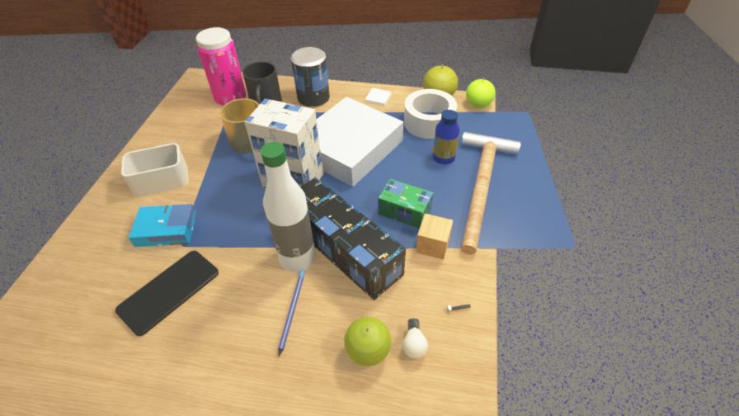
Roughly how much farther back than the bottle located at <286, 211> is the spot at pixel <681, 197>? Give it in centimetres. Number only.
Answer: 147.0
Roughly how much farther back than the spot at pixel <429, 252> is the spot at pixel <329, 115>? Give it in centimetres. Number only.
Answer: 18.1
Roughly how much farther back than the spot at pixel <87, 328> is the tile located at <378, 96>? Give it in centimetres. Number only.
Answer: 36.0
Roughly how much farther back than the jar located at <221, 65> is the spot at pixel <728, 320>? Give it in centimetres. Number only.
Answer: 73.1
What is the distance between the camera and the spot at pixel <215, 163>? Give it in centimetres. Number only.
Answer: 90.5
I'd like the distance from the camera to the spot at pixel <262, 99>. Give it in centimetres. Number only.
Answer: 98.0
